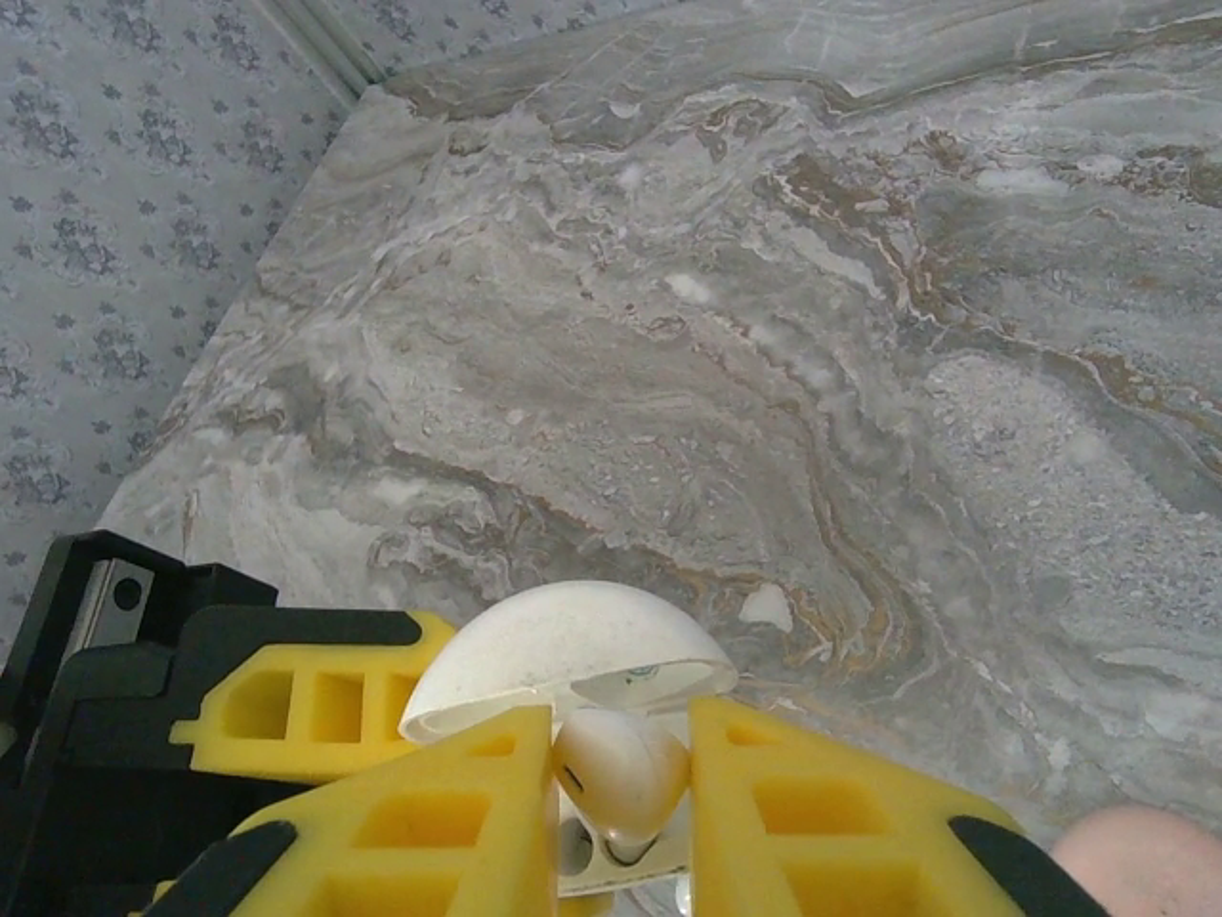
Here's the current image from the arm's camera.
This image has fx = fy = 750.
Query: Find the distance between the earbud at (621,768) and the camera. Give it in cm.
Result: 8.3 cm.
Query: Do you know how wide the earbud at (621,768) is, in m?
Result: Close to 0.016 m.
